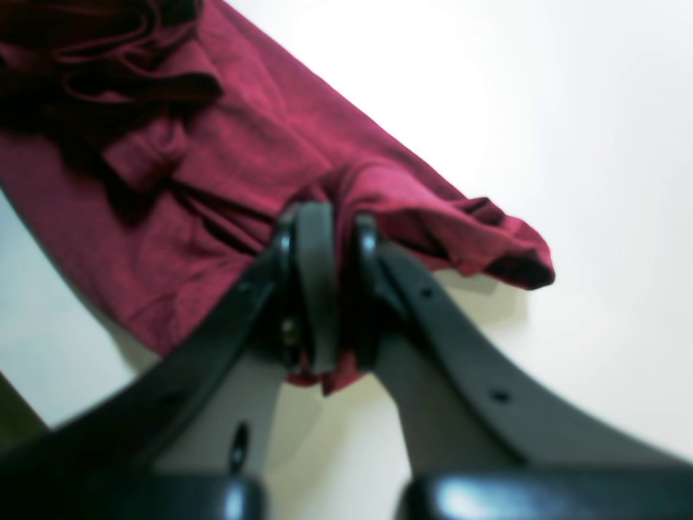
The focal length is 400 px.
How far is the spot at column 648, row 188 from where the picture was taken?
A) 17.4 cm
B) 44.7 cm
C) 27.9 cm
C) 27.9 cm
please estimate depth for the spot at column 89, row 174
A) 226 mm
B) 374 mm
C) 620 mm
A) 226 mm
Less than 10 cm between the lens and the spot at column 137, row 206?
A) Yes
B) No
B) No
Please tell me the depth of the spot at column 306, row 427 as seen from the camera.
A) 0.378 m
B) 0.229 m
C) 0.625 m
B) 0.229 m
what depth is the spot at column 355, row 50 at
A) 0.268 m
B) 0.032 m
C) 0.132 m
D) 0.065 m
A) 0.268 m
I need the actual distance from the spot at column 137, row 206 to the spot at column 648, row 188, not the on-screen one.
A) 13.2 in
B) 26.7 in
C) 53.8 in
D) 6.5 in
A) 13.2 in
